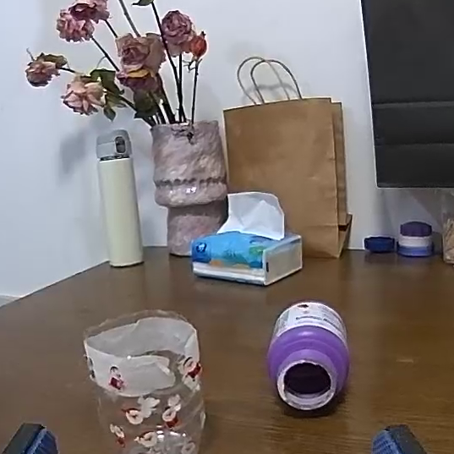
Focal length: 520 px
Say someone nudges the cup straight toward the middle of the picture. Would it slide right or left? Answer: right
Swinging the camera right or left: which one points it more at the purple-labelled container at 309,347? Answer: right
